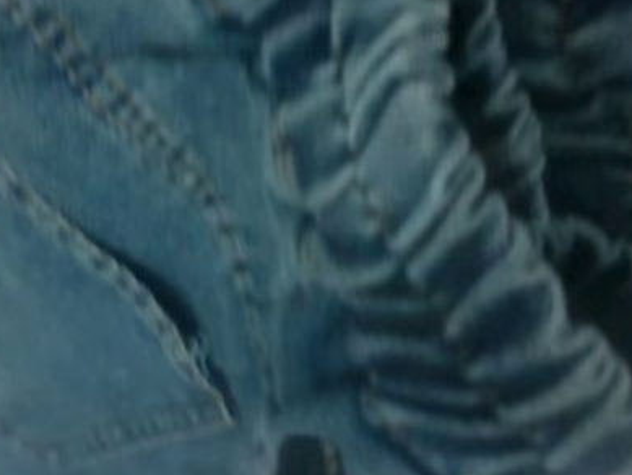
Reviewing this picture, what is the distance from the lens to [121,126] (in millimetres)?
209

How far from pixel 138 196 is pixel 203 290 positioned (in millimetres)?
27

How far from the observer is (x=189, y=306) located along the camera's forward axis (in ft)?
0.771

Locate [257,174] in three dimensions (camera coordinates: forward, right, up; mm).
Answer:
(196, -12, 12)

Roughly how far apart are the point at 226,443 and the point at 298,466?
14.8cm

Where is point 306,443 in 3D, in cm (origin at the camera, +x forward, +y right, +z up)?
(12.2, -0.1, -2.5)

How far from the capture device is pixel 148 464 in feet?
0.933

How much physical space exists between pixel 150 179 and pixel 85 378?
0.278 ft

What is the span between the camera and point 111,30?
7.57 inches

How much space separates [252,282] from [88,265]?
0.169 ft

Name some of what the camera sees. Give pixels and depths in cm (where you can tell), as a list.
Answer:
- pocket [12, 295]: 26.6 cm
- ruffled waistband [483, 248]

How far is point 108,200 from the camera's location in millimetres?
225

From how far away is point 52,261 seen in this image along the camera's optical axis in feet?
0.812

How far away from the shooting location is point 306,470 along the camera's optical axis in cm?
11.3

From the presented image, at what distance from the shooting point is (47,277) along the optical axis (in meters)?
0.253
